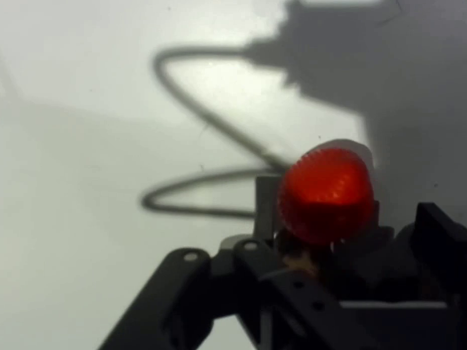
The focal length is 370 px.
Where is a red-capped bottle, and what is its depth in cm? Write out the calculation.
Position in the image: (328, 196)
Opposite edges: (315, 151), (335, 242)
Span in pixels = √((335 − 315)² + (242 − 151)²) = 93 px
Actual span ≈ 4.3 cm
Distance from the camera = focal length × actual span / span in pixels = 370 × 4.3 / 93 = 17.1 cm
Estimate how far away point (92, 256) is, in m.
0.223
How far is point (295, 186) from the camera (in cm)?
16.4
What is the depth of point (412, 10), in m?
0.172
